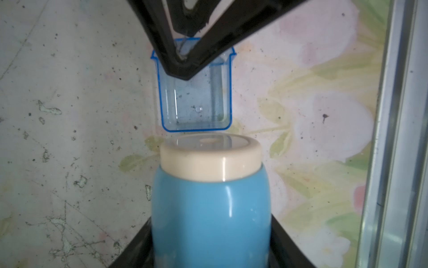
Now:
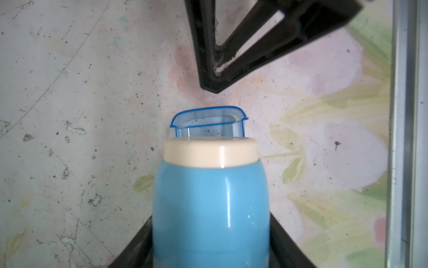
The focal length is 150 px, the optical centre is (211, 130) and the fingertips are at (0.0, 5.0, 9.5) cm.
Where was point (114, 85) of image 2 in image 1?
[87, 58]
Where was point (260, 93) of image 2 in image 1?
[248, 64]
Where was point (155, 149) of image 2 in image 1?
[139, 128]
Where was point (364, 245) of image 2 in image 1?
[343, 210]
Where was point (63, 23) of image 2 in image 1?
out of view
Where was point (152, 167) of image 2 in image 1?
[137, 147]
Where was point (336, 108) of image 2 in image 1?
[326, 79]
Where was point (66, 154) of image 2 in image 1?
[43, 136]
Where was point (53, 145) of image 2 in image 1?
[27, 128]
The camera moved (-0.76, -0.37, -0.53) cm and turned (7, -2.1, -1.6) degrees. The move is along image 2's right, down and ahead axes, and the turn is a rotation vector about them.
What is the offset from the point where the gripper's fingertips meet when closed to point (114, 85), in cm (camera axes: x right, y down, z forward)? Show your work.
In image 1: (87, 58)
Lens distortion: small, but non-square pixels can throw off triangulation
Estimated depth ≈ 14.3 cm
Right of the camera ≈ -9.2 cm
Down from the camera ≈ -4.0 cm
Offset = (right, down, depth) − fingertips = (-9.2, -4.0, 14.3) − (0.0, 5.0, 9.5) = (-9.2, -9.0, 4.8) cm
Is that point where the fingertips would close? no
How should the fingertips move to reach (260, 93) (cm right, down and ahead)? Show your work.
In image 1: (248, 64)
Lens distortion: small
With the camera's turn undone = (248, 64) rotated by (-7, 2.1, 1.6) degrees = (254, 85)
Parallax in y = 85 − 93 = -8 px, too small to triangulate
Estimated depth ≈ 13.8 cm
Right of the camera ≈ 4.6 cm
Down from the camera ≈ -3.2 cm
Offset = (right, down, depth) − fingertips = (4.6, -3.2, 13.8) − (0.0, 5.0, 9.5) = (4.6, -8.2, 4.3) cm
Is that point where the fingertips would close? no
